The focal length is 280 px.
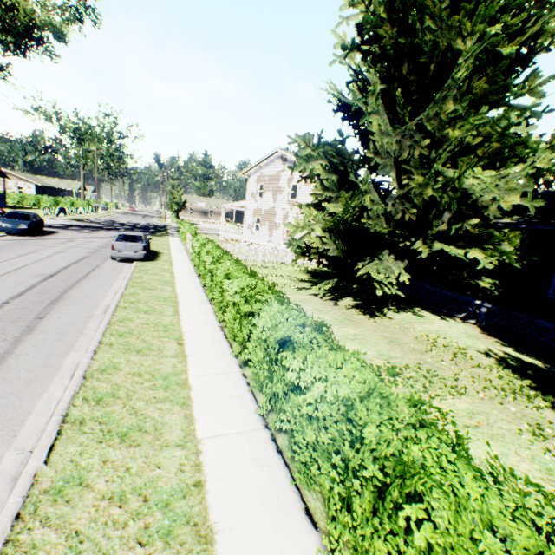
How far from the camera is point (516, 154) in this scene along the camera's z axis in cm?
884

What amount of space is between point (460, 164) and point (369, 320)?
6.18m

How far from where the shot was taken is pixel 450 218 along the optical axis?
10320mm

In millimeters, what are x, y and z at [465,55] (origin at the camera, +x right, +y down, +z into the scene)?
(4937, -5849, 7297)

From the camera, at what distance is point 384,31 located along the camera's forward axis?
9594mm

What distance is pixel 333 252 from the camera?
485 inches

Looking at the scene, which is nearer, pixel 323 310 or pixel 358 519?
pixel 358 519

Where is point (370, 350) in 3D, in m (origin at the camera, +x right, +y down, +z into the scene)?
(2.84, 2.23, 8.45)

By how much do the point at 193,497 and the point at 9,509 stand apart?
194cm

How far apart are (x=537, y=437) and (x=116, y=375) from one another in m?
8.32

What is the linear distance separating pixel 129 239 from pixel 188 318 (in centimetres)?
991

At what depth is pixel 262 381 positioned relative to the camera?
223 inches

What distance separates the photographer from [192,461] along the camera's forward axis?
12.7 ft

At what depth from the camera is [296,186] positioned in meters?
29.5

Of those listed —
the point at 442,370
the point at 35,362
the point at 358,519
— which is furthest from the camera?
the point at 442,370

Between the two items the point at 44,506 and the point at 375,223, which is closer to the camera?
the point at 44,506

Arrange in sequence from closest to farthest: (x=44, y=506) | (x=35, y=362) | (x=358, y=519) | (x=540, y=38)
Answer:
(x=358, y=519), (x=44, y=506), (x=35, y=362), (x=540, y=38)

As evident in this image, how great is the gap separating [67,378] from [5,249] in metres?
15.5

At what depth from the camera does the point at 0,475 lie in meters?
3.48

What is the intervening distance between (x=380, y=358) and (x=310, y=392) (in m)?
5.43

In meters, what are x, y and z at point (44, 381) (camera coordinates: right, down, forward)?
(-4.42, 1.99, 5.27)

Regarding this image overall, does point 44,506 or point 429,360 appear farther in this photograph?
point 429,360

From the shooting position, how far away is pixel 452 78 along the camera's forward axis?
301 inches
